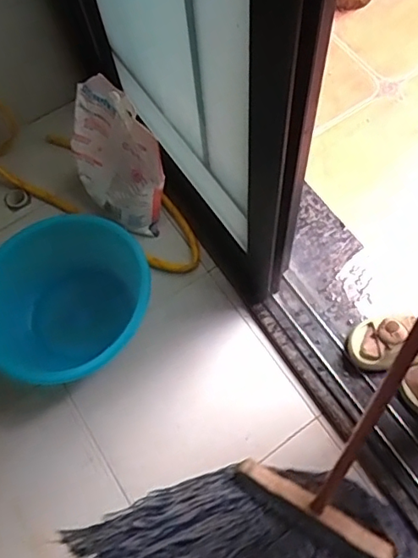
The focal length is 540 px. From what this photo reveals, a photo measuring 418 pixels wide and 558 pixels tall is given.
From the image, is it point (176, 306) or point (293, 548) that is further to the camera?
point (176, 306)

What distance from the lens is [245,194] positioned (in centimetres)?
93.3

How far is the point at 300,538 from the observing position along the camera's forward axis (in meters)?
1.05

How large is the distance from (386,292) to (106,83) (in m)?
0.76

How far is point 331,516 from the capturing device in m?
1.05

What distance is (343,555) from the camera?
1.04 metres

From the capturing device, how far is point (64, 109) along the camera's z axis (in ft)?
4.85

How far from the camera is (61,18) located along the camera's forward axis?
52.54 inches

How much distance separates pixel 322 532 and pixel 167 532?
293 mm

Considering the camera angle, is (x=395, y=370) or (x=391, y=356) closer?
(x=395, y=370)

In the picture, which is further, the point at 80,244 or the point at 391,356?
the point at 80,244

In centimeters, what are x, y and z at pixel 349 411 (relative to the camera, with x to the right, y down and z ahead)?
(28.8, 26.8, 112.6)

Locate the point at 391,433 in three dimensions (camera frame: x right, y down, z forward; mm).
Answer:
(368, 307, 1111)

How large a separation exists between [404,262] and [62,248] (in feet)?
2.52

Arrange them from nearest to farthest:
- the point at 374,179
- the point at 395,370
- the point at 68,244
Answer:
1. the point at 395,370
2. the point at 68,244
3. the point at 374,179

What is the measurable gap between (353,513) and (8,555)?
0.67 metres

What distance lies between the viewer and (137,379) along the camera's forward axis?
3.931ft

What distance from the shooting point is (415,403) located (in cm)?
111.1

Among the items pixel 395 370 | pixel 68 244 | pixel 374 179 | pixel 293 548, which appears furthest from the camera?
pixel 374 179

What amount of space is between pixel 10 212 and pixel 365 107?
0.99 m

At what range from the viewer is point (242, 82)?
692 mm

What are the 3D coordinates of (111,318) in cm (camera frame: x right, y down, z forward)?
(-22.8, 9.0, 129.7)

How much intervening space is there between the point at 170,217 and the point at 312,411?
54.9cm
